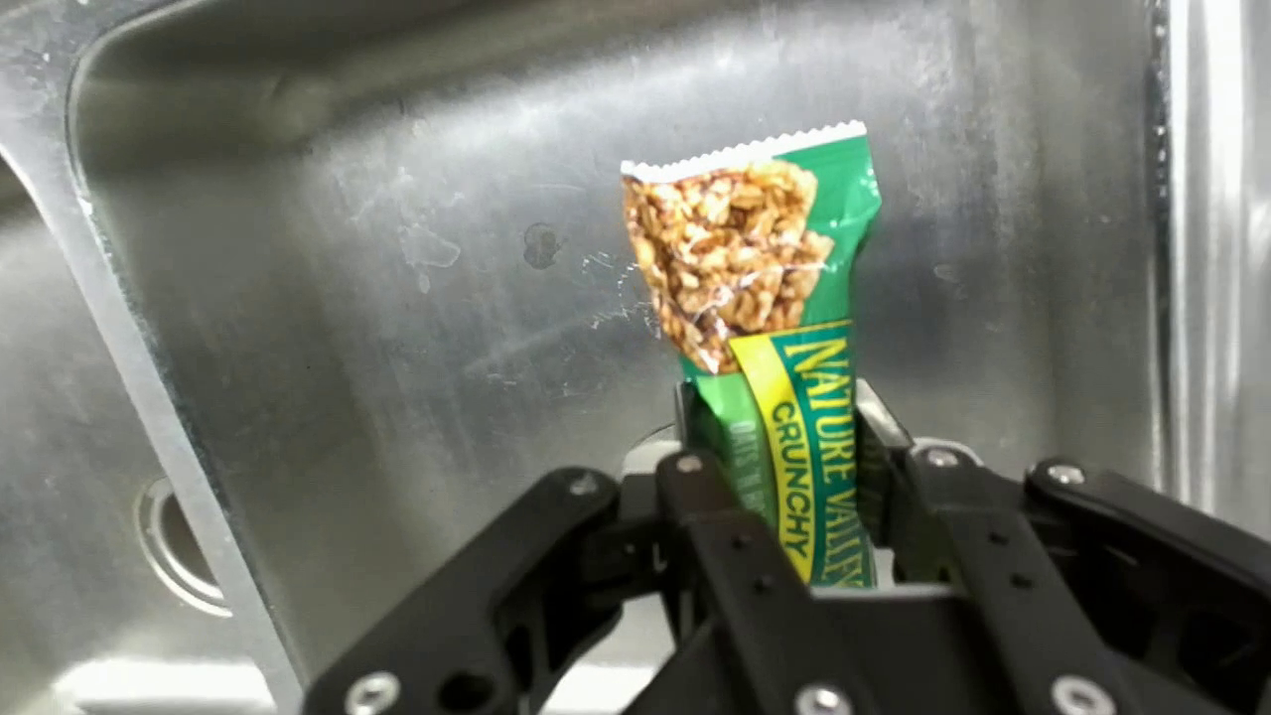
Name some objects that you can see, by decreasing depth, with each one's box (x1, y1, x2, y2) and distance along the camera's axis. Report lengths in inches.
stainless steel sink: [0, 163, 273, 715], 23.7 in
stainless steel sink: [0, 0, 1271, 711], 15.4 in

